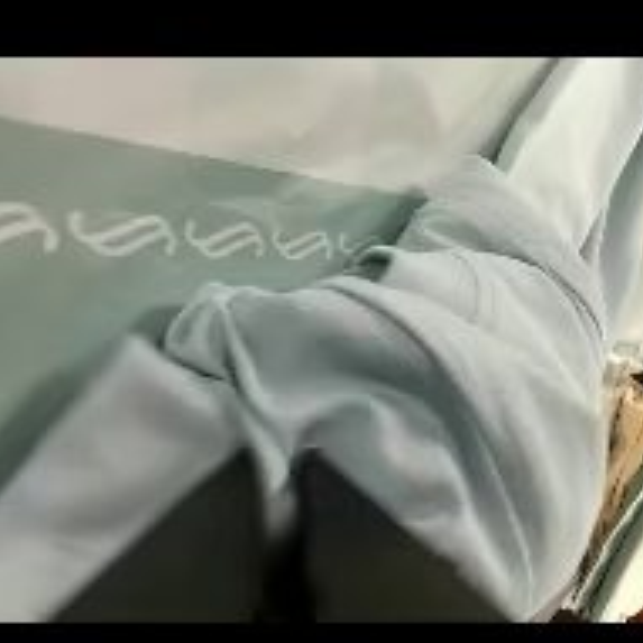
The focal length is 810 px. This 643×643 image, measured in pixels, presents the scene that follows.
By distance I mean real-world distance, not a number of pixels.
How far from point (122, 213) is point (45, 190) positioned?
0.021 metres

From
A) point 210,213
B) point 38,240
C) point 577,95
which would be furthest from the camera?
point 577,95

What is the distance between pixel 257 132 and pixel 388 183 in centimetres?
7.4

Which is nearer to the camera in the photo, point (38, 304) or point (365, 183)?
point (38, 304)

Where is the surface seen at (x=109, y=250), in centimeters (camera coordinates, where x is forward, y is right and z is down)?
(17.2, -4.5, -1.5)

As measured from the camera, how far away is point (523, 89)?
0.339 meters

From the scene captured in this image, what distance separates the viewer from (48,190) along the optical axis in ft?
0.510

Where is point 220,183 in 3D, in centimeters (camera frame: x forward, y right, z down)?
(19.8, -2.5, -3.4)

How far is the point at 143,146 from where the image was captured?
0.173 metres

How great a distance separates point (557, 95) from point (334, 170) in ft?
0.528

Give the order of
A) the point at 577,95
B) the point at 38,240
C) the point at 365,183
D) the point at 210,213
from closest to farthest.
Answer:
the point at 38,240 → the point at 210,213 → the point at 365,183 → the point at 577,95

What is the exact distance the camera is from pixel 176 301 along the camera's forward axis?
194 millimetres

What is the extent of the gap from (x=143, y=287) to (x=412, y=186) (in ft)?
0.416

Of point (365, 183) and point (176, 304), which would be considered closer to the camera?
point (176, 304)

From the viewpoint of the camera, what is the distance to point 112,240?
0.565 feet

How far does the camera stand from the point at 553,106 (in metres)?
0.353

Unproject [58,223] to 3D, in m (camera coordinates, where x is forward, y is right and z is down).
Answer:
(0.159, -0.052, -0.019)

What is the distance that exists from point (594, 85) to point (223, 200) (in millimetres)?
254

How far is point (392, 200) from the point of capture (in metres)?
0.270

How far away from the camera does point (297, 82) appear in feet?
0.696

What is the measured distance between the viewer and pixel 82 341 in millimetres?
172
